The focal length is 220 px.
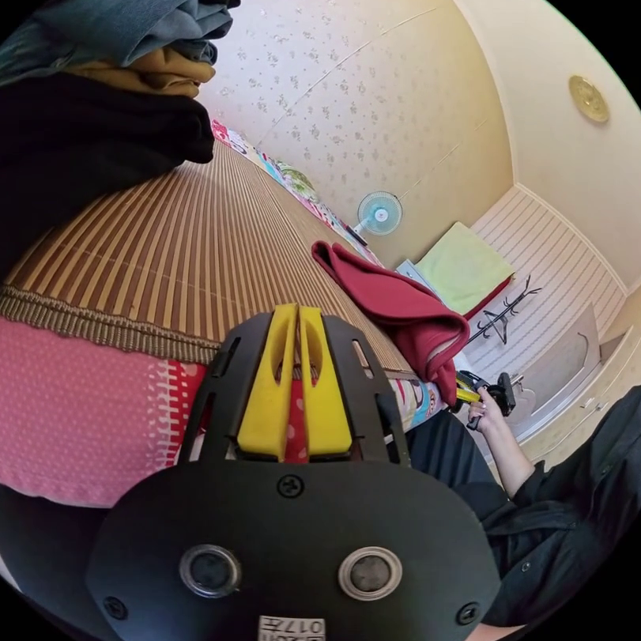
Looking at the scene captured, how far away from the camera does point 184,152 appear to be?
213mm

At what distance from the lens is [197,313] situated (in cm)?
13.2

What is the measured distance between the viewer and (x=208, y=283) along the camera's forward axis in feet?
0.52

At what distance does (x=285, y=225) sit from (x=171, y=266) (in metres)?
0.33

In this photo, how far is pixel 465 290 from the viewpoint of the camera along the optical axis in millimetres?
2404

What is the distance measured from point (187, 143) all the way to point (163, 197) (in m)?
0.11

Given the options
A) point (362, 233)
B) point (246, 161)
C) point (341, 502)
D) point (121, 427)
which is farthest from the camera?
point (362, 233)

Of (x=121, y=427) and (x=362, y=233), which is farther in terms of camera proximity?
(x=362, y=233)

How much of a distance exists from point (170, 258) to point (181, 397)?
0.10 meters

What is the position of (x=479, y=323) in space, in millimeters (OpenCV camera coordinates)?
(1976, 56, 2398)

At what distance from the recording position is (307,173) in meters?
1.56

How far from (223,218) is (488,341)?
10.050 ft

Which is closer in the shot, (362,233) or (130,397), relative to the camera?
(130,397)

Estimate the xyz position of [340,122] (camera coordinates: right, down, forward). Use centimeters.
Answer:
(19.0, -149.8, 129.1)

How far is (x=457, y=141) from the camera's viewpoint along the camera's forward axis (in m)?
1.64

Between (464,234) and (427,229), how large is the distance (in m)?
0.53

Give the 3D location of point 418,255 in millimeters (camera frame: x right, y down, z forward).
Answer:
(1373, -879, 2876)

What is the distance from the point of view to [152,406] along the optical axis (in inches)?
3.20

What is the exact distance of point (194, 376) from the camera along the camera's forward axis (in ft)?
0.35

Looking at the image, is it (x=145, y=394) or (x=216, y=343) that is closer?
(x=145, y=394)

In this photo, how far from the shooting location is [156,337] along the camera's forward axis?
100 mm

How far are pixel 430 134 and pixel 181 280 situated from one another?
8.218 feet

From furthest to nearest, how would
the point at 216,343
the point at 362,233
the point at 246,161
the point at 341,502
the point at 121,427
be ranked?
the point at 362,233 > the point at 246,161 > the point at 216,343 > the point at 121,427 > the point at 341,502
